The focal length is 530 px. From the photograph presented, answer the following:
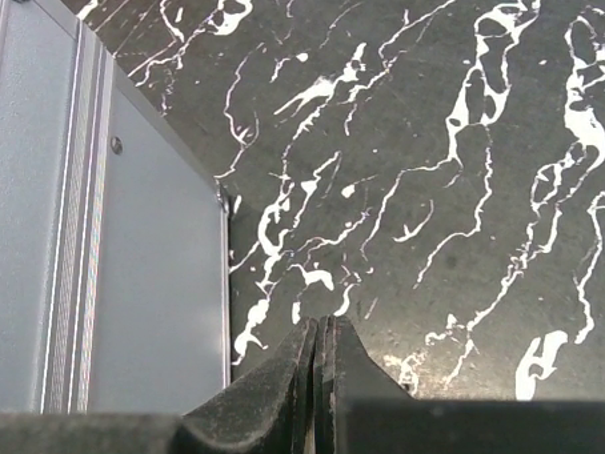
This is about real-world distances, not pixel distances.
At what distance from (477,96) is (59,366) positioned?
0.759ft

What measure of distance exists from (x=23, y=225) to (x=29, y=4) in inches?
2.48

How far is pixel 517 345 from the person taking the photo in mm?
223

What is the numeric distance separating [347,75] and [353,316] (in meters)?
0.136

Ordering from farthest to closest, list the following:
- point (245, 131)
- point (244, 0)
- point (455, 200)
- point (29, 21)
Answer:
point (244, 0)
point (245, 131)
point (455, 200)
point (29, 21)

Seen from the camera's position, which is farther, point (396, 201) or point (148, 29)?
point (148, 29)

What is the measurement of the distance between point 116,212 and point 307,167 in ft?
0.419

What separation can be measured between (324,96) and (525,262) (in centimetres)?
14.1

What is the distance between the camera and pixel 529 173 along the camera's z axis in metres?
0.250

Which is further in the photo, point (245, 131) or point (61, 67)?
point (245, 131)

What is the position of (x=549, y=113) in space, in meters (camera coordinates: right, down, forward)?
(0.125, -0.057, 0.260)

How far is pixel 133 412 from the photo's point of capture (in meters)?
0.167

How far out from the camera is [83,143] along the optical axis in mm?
160

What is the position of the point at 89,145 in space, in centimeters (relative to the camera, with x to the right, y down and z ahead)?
(-6.3, -2.4, 16.3)

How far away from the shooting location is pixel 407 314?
9.45 inches

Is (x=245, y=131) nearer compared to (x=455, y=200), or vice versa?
(x=455, y=200)

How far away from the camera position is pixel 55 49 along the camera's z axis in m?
0.157

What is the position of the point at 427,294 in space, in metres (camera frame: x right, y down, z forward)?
(0.059, 0.032, 0.241)

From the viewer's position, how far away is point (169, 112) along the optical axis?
31.7 centimetres

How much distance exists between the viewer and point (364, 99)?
0.289 m

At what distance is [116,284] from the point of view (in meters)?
0.168

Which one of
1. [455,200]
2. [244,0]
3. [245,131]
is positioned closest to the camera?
[455,200]
